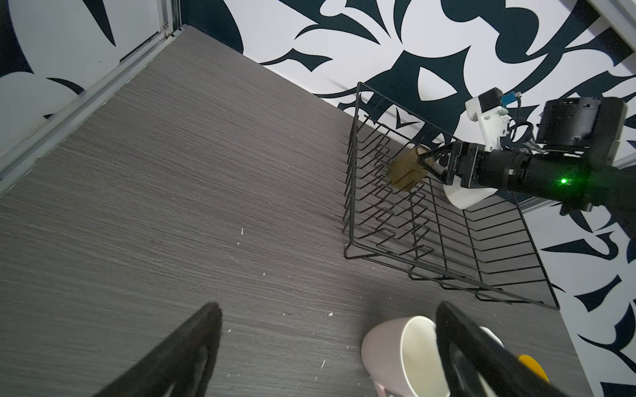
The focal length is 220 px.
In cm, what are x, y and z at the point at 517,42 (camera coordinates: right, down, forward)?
(40.1, -29.0, 46.3)

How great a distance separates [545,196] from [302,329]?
37.4 centimetres

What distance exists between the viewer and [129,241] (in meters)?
0.271

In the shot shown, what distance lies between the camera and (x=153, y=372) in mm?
67

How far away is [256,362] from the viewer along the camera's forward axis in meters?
0.272

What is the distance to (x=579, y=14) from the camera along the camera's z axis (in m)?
0.416

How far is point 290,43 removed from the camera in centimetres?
51.5

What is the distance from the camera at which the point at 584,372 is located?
539 mm

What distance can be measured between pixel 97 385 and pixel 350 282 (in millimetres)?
309

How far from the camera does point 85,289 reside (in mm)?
237

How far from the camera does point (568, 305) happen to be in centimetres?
64.8

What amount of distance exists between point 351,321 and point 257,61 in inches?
22.67

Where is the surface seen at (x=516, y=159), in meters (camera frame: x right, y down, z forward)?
(0.276, -0.040, 0.321)

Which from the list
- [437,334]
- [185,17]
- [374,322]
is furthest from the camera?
[185,17]

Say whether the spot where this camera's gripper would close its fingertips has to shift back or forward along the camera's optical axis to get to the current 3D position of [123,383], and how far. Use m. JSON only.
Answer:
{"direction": "back", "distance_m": 0.033}

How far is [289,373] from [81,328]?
0.743 ft

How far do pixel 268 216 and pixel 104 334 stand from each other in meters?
0.215

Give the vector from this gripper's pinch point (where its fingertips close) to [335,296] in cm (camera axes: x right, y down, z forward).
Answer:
(1.6, 10.8, 25.8)

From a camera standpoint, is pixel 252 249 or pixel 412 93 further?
pixel 412 93

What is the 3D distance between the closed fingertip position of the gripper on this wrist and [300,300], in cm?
25.7

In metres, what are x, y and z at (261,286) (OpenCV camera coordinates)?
(-0.091, 0.128, 0.312)

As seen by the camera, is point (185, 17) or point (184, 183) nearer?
point (184, 183)

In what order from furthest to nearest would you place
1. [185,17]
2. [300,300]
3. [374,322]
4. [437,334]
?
[185,17]
[374,322]
[300,300]
[437,334]

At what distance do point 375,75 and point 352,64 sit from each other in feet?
0.203

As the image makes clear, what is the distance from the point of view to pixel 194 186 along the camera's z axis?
33.4 centimetres

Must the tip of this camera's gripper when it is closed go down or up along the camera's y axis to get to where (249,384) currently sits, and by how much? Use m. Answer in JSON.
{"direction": "down", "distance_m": 0.163}
